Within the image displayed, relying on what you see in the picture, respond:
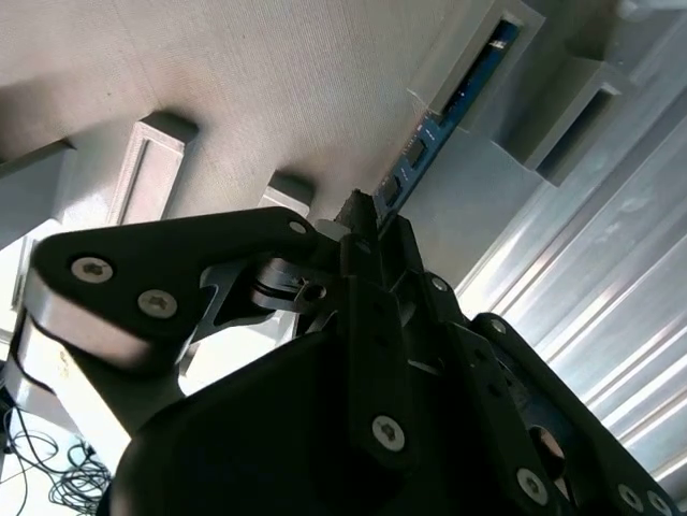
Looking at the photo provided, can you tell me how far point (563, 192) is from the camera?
16.7 cm

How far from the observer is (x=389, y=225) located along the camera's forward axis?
151mm

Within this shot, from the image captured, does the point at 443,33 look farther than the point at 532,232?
No

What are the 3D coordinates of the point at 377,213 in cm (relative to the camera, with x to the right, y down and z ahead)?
(1.2, -1.4, 14.9)

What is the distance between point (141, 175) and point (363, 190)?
81mm

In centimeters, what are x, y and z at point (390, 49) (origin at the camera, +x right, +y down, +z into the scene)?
(1.6, -6.7, 13.9)

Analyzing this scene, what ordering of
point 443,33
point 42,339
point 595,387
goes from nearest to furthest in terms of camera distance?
point 42,339 < point 443,33 < point 595,387

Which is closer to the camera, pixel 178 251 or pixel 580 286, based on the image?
pixel 178 251

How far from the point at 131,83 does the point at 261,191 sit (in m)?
0.057

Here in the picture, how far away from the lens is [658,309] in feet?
0.638

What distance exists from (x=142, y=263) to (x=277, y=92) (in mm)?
88

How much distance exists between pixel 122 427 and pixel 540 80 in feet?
0.502

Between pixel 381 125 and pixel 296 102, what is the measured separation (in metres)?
0.031

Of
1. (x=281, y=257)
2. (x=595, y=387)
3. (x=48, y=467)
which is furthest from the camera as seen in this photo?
(x=48, y=467)

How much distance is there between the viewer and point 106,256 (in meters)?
0.078

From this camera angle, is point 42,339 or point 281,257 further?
point 281,257

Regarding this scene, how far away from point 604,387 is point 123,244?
23.7 centimetres

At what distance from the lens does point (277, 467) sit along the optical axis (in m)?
0.060

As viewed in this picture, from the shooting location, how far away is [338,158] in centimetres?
15.7

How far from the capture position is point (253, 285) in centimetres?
11.1

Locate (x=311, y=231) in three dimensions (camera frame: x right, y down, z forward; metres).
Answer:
(-0.009, -0.006, 0.120)

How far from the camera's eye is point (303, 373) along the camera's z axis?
0.255 ft

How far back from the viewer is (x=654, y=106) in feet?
0.494
